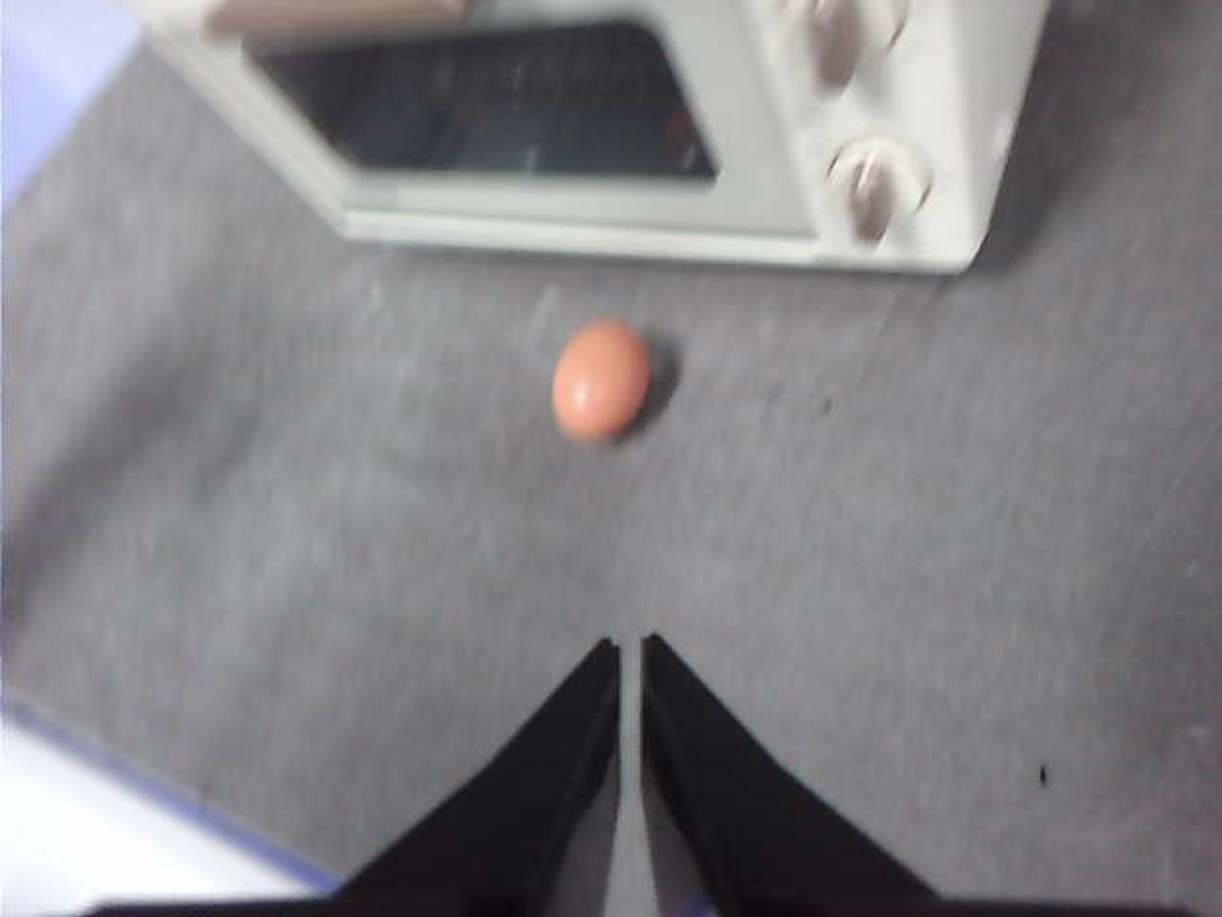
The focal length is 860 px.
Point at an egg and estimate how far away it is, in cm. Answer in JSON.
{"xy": [600, 383], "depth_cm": 38.1}
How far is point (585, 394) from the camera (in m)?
0.381
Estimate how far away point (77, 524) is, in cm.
51.9
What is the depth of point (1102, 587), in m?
0.300
